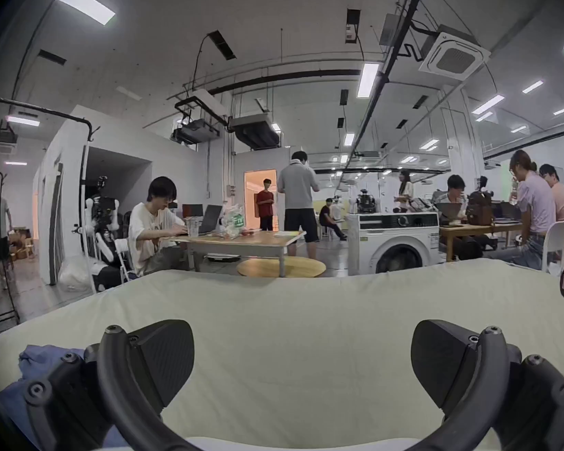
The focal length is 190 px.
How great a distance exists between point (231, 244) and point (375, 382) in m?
0.90

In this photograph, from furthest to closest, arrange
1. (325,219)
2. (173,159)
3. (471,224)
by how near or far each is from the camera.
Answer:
(325,219), (173,159), (471,224)

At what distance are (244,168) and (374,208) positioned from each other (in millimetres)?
4683

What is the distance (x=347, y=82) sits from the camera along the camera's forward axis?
5.02m

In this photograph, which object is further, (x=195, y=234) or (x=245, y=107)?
(x=245, y=107)

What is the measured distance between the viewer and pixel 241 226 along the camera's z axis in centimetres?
112.2

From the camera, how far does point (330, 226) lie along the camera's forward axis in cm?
561.2

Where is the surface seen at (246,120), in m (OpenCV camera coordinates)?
(-1.003, -2.795, 4.684)

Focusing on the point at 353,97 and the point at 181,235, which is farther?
the point at 353,97

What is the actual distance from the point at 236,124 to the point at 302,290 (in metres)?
5.13

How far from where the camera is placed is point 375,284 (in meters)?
0.71

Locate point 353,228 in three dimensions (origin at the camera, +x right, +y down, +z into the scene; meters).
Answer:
(0.490, 0.022, 1.283)

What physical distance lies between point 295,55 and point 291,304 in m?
5.05

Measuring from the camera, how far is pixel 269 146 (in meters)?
6.05

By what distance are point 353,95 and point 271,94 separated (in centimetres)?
294.3

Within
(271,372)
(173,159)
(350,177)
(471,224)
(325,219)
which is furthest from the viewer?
(350,177)

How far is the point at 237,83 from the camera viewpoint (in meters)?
3.40

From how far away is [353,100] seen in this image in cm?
607.2

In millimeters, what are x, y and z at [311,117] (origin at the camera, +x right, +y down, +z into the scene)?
(1176, -4574, 7339)

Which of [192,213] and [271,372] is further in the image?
[192,213]

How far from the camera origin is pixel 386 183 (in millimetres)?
7113

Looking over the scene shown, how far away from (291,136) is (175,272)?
818.0 cm

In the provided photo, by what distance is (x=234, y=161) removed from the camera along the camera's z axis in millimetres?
6301
